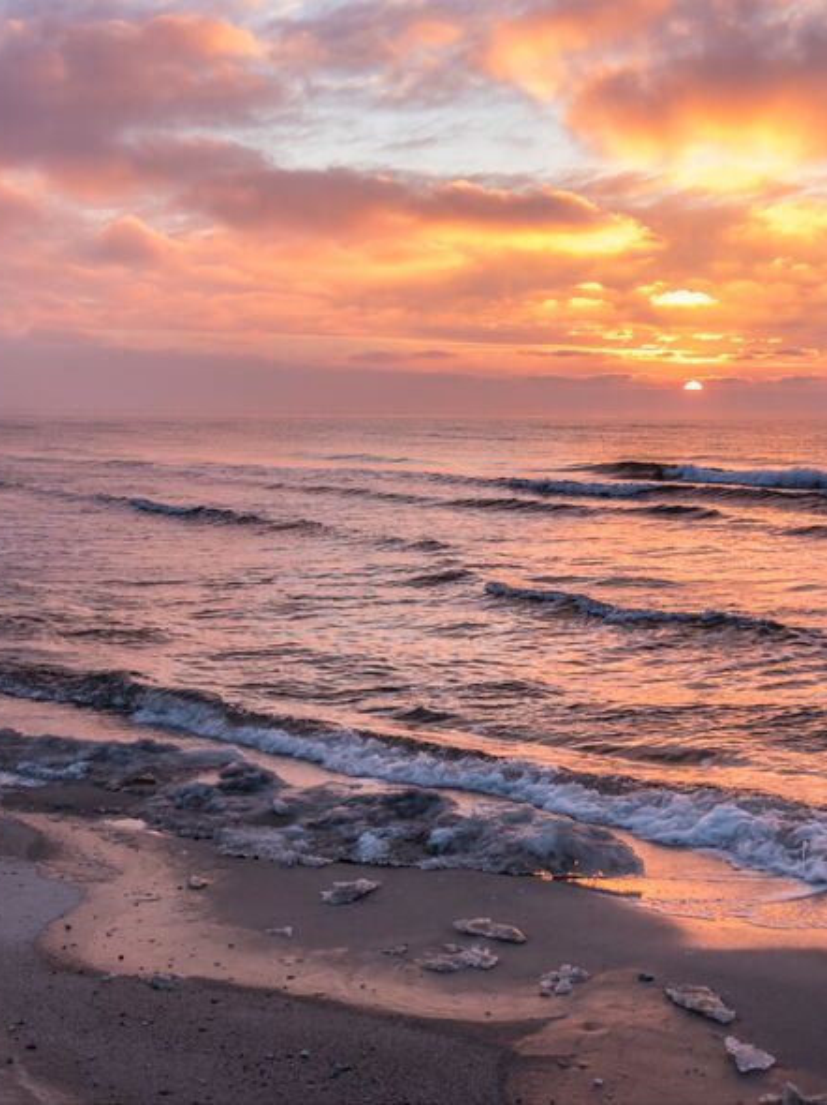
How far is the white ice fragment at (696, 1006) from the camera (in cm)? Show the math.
Edges: (663, 988), (737, 1017)
True size ≈ 37.9 cm
Size in pixels = sqrt((737 - 663)^2 + (1017 - 988)^2) = 79 px
Focal length ≈ 1100 px
Distance = focal length * true size / size in pixels = 1100 * 37.9 / 79 = 527.7 cm
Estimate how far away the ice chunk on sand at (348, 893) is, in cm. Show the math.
Edges: (321, 895), (382, 886)
True size ≈ 37.5 cm
Size in pixels = sqrt((382 - 321)^2 + (895 - 886)^2) = 62 px
Distance = focal length * true size / size in pixels = 1100 * 37.5 / 62 = 665.3 cm
